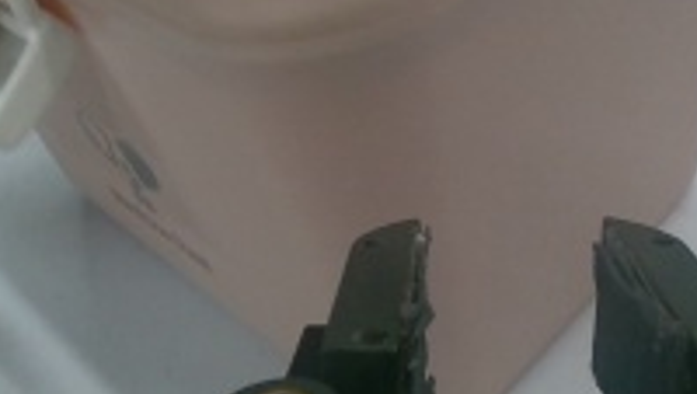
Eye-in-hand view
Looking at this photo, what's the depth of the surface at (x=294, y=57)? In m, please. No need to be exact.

0.12 metres.

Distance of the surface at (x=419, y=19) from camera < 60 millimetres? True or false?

False.

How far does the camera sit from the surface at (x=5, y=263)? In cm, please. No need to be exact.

30 centimetres.

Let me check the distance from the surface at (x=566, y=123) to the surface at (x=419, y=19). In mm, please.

62 millimetres.

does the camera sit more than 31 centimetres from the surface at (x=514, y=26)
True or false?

False.

